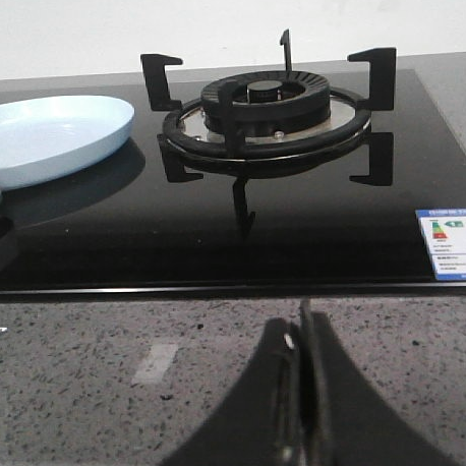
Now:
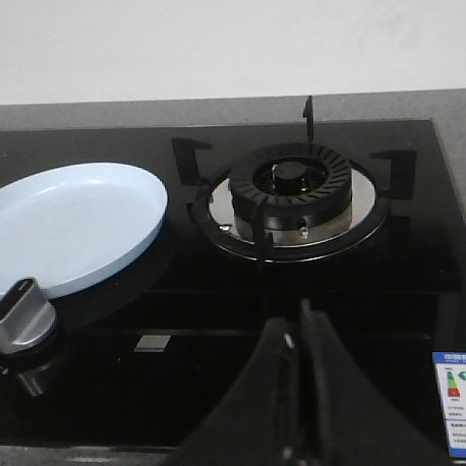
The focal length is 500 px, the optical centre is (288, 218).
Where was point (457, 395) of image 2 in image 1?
[443, 237]
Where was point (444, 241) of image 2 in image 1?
[427, 140]
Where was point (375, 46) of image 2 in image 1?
[356, 11]
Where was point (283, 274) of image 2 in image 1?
[255, 167]
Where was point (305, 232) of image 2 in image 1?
[280, 135]
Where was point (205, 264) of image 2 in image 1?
[172, 165]
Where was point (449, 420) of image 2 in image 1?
[435, 255]
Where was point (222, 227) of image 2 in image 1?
[192, 137]
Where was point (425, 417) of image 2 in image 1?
[408, 256]
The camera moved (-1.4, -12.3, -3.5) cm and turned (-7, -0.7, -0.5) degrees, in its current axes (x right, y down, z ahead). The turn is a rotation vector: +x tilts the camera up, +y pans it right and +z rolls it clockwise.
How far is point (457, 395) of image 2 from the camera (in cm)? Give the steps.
Match in image 1: (443, 237)
Lens distortion: small
Corrected for the turn = (443, 237) rotated by (7, 0.7, 0.5) degrees = (450, 177)
Disparity in y = 177 - 395 = -218 px
Pixels from centre = 177 - 218 = -41 px
Depth = (focal length * move down - pixels from centre * move ahead) / disparity = (500 * (-12.3) - (-41) * (-3.5)) / (-218) = (-6150 - 143.5) / (-218) = -6293.5 / (-218) = 28.9 cm
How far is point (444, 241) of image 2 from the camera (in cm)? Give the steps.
Match in image 1: (427, 140)
Lens distortion: small
Corrected for the turn = (427, 140) rotated by (7, 0.7, 0.5) degrees = (438, 77)
Disparity in y = 77 - 241 = -164 px
Pixels from centre = 77 - 218 = -141 px
Depth = (focal length * move down - pixels from centre * move ahead) / disparity = (500 * (-12.3) - (-141) * (-3.5)) / (-164) = (-6150 - 493.5) / (-164) = -6643.5 / (-164) = 40.5 cm
